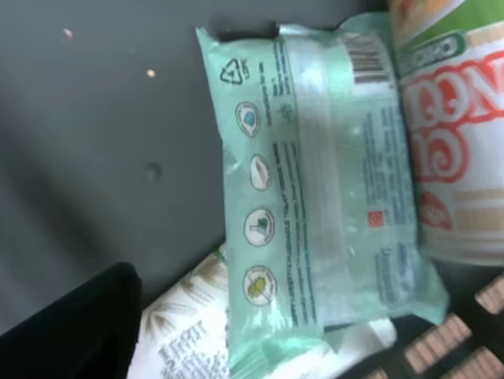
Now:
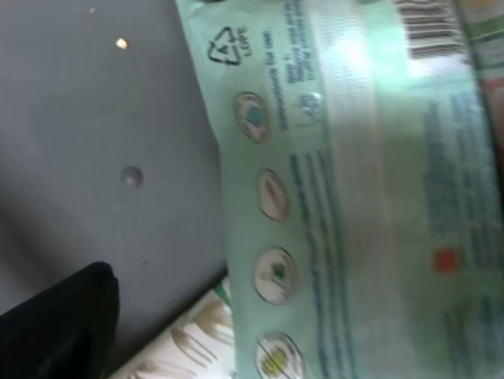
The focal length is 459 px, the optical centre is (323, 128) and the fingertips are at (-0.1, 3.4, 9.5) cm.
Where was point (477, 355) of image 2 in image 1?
[397, 286]
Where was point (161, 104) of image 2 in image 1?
[178, 117]
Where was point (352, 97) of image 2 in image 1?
[315, 106]
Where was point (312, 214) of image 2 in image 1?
[286, 183]
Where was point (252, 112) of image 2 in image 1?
[248, 115]
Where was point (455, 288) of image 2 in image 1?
[382, 238]
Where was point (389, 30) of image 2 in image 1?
[342, 65]
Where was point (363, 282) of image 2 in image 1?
[321, 228]
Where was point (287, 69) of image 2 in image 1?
[273, 87]
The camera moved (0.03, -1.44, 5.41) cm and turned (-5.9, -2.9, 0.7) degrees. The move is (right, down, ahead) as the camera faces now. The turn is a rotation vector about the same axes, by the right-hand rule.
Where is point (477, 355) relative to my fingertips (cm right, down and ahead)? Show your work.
In image 1: (397, 286)
Lens distortion: small
Without the rotation = (397, 286) rotated by (5.9, 2.9, -0.7) degrees = (420, 235)
Parallax in y = 235 - 355 = -120 px
Pixels from centre = 235 - 128 = 107 px
Depth = (focal length * move down - pixels from centre * move ahead) / parallax = (459 * (-1.44) - 107 * 5.41) / (-120) = (-660.96 - 578.87) / (-120) = -1239.83 / (-120) = 10.3 cm
Right of the camera = (x - centre x) * depth / focal length = (477 - 323) * 10.3 / 459 = 3.5 cm
Down from the camera = (y - centre y) * depth / focal length = (355 - 128) * 10.3 / 459 = 5.1 cm
Offset = (right, down, depth) - fingertips = (3.5, 5.1, 10.3) - (-0.1, 3.4, 9.5) = (3.6, 1.7, 0.8) cm
Between the fingers? no
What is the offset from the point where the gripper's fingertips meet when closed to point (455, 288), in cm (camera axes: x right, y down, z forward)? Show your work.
In image 1: (382, 238)
Lens distortion: small
Without the rotation = (382, 238) rotated by (5.9, 2.9, -0.7) degrees = (405, 189)
Parallax in y = 189 - 288 = -99 px
Pixels from centre = 189 - 128 = 61 px
Depth = (focal length * move down - pixels from centre * move ahead) / parallax = (459 * (-1.44) - 61 * 5.41) / (-99) = (-660.96 - 330.01) / (-99) = -990.97 / (-99) = 10.0 cm
Right of the camera = (x - centre x) * depth / focal length = (455 - 323) * 10.0 / 459 = 2.9 cm
Down from the camera = (y - centre y) * depth / focal length = (288 - 128) * 10.0 / 459 = 3.5 cm
Offset = (right, down, depth) - fingertips = (2.9, 3.5, 10.0) - (-0.1, 3.4, 9.5) = (3.0, 0.1, 0.5) cm
Between the fingers? maybe
